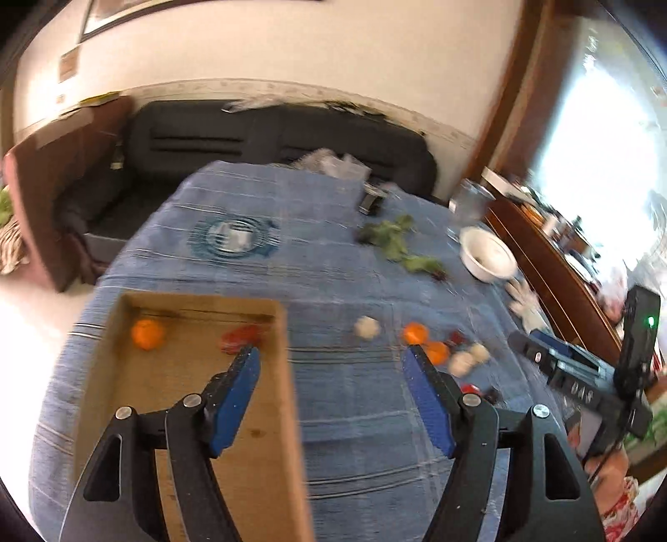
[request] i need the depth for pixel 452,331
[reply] Around 36.0 cm.
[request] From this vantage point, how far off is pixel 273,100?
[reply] Around 107.7 cm.
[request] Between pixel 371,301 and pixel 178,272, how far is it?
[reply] Around 28.2 cm.
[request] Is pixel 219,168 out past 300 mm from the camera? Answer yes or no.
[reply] Yes.
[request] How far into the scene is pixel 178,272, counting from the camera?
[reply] Around 31.7 cm.
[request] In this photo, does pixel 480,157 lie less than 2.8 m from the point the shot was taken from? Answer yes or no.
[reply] Yes.
